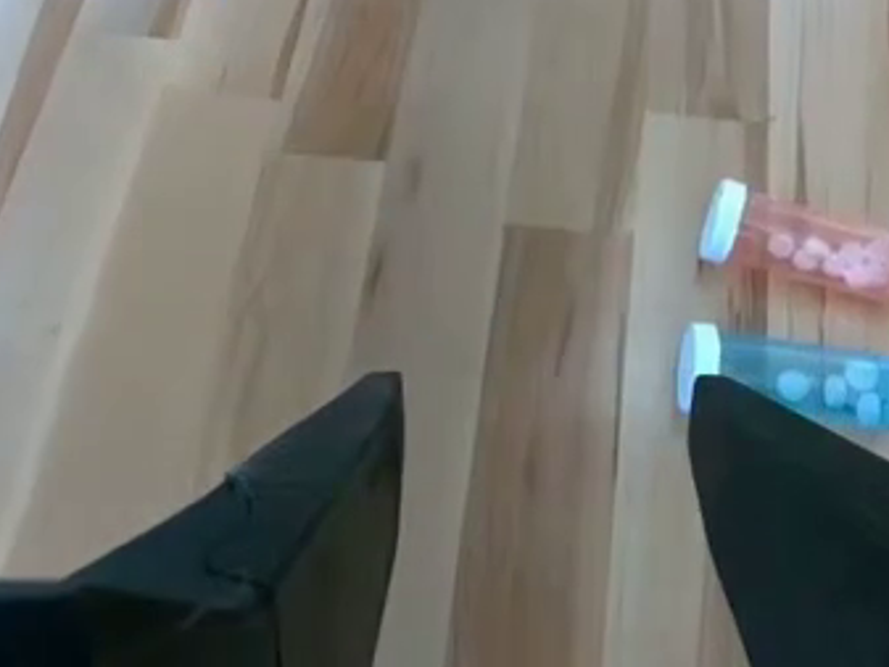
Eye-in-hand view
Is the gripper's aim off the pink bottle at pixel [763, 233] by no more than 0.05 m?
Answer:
Nope.
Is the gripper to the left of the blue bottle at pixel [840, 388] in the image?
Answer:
Yep.
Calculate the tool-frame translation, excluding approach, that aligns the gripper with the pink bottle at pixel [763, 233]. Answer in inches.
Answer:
Go 3.1 in right and 1.1 in down.
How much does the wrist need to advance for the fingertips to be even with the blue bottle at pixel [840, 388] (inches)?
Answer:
Roughly 5.1 in.
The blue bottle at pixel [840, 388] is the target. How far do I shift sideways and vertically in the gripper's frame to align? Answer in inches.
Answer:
Move 3.7 in right and 2.5 in down.
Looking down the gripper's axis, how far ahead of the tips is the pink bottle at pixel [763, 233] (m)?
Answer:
Estimated 0.168 m.
